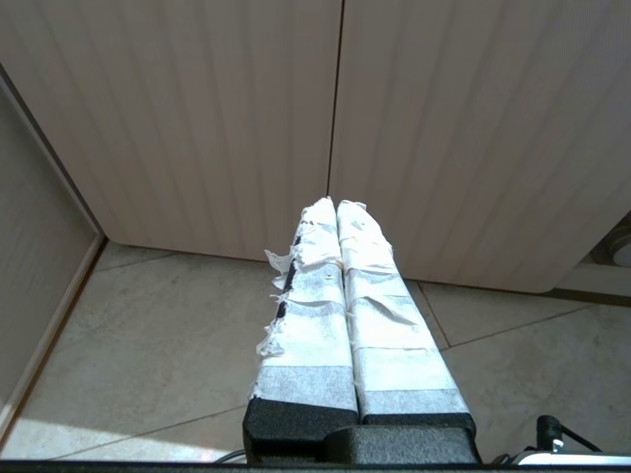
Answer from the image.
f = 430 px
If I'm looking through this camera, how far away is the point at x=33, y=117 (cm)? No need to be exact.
That's 61 cm.
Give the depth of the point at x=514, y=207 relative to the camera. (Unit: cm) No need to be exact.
I'd say 62 cm.
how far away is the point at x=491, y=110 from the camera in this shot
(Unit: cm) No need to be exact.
The camera is 50 cm from the point at x=491, y=110.
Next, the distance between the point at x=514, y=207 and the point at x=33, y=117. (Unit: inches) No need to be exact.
I get 28 in.
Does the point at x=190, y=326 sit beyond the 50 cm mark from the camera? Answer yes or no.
Yes
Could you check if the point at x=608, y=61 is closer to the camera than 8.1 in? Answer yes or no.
No
